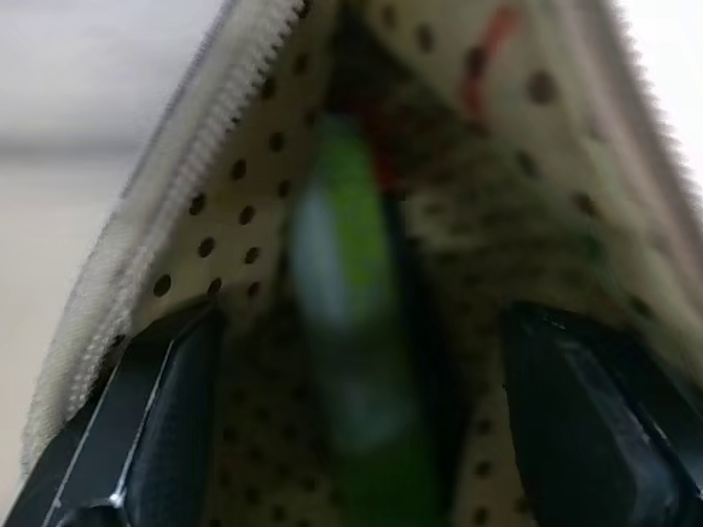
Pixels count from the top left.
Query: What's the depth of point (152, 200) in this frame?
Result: About 75 mm
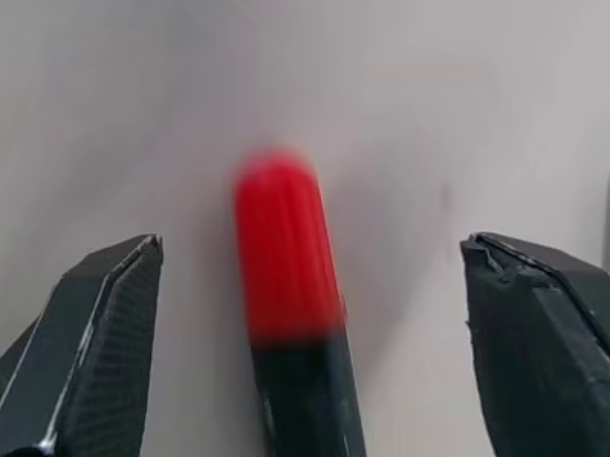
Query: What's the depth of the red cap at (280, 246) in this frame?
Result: About 114 mm
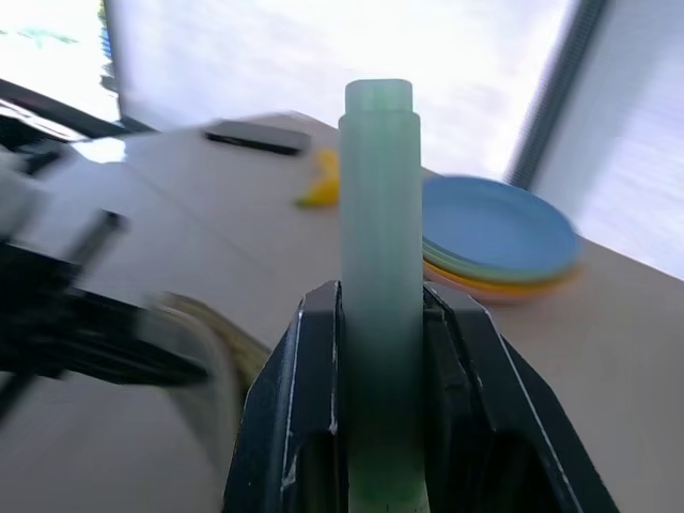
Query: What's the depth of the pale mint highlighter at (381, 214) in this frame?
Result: About 77 mm
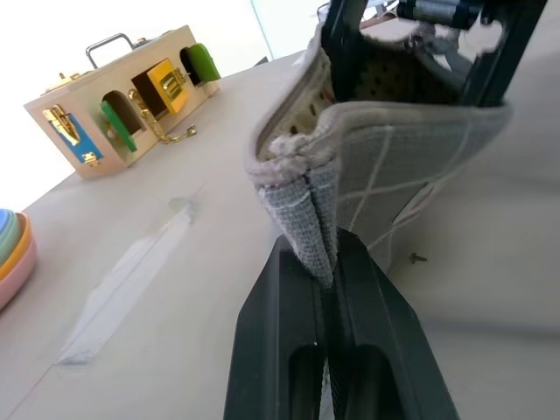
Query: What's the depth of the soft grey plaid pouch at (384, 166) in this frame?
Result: About 90 mm
